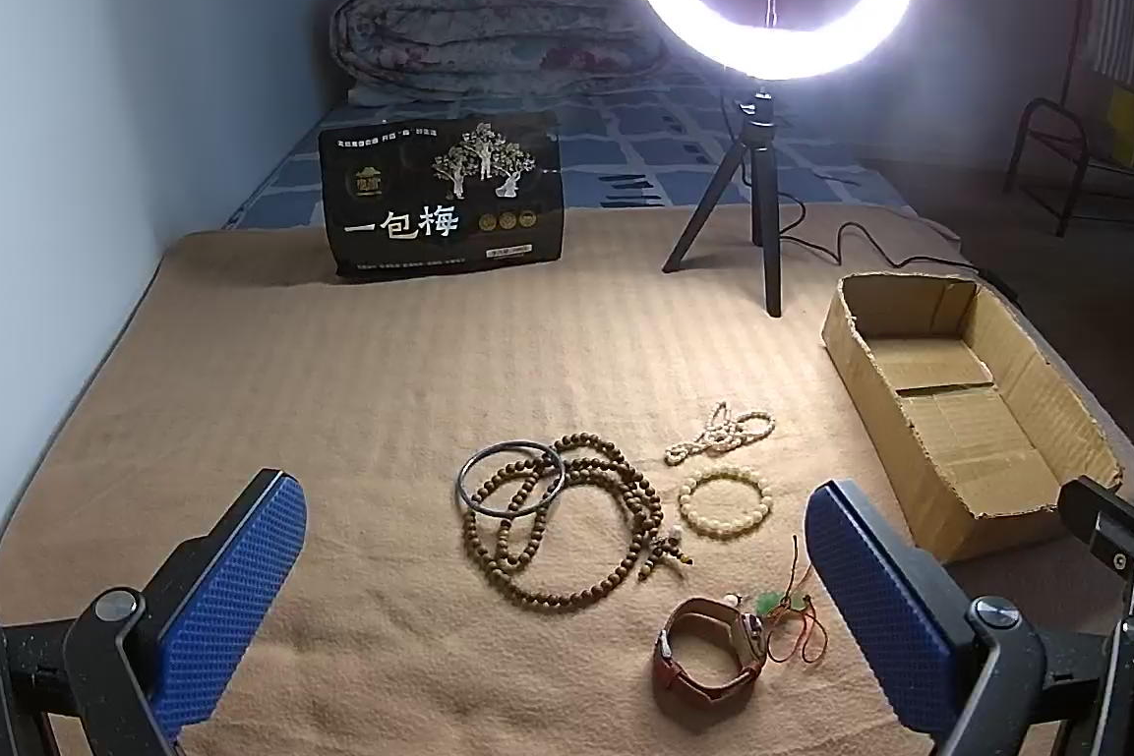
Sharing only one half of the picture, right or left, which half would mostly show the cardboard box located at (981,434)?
right
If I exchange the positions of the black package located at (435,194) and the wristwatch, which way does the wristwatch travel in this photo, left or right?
left
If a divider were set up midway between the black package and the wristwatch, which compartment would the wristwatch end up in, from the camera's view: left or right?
right
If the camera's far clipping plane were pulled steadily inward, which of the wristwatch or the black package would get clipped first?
the black package
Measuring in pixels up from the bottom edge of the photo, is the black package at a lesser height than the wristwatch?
no
